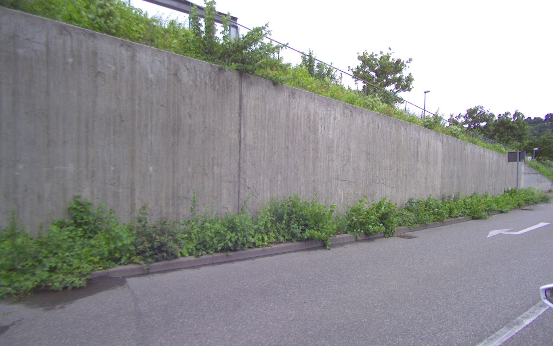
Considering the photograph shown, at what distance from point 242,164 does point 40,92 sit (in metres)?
3.81

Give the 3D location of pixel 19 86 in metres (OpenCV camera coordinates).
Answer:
(-4.15, -1.35, 4.53)

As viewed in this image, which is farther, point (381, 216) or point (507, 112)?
point (507, 112)

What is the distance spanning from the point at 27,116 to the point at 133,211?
7.22ft

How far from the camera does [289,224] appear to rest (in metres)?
6.04

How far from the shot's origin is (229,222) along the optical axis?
5.39 m

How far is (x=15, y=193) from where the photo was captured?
4.55 metres

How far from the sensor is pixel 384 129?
9.75 m

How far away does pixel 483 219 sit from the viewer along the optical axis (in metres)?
10.0

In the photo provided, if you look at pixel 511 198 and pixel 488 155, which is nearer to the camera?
pixel 511 198

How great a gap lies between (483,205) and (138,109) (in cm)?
1355

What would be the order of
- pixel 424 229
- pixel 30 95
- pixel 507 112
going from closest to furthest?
pixel 30 95 < pixel 424 229 < pixel 507 112

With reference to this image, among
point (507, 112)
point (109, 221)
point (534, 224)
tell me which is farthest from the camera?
point (507, 112)

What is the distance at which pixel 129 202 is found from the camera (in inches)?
215

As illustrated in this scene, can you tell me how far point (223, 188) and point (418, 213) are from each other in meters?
6.00

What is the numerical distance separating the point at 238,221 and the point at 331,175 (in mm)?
3974

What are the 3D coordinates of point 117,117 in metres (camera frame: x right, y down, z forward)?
(-2.99, -1.03, 5.24)

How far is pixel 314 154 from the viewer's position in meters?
7.94

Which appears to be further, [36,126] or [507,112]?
[507,112]

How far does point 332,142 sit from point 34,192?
266 inches

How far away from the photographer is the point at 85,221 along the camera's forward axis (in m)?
4.85

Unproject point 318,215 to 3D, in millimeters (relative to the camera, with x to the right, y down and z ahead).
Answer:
(906, 889, 6514)

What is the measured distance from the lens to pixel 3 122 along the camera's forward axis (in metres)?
4.45
